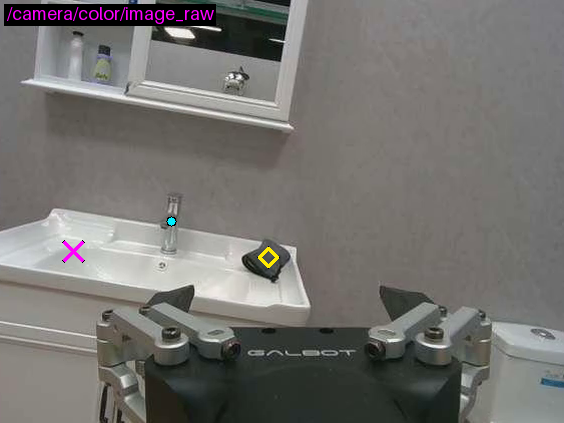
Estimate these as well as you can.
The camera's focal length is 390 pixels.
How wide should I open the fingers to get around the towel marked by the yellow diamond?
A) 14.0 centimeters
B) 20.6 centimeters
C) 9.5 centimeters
C)
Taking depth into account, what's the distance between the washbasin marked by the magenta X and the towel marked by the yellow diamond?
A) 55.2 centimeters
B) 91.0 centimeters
A)
